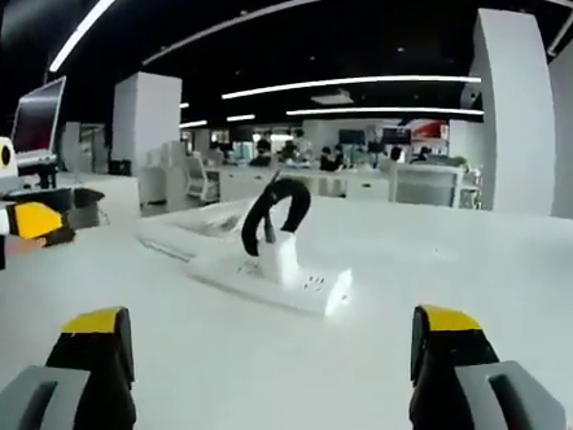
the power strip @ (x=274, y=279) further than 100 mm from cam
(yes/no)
Yes
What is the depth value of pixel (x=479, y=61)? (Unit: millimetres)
2207 mm
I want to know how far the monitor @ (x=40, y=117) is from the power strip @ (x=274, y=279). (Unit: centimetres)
86.5 cm
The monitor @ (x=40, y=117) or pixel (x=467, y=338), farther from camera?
The monitor @ (x=40, y=117)
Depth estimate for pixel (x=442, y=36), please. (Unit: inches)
102.6 in
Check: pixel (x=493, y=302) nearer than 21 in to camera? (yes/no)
Yes
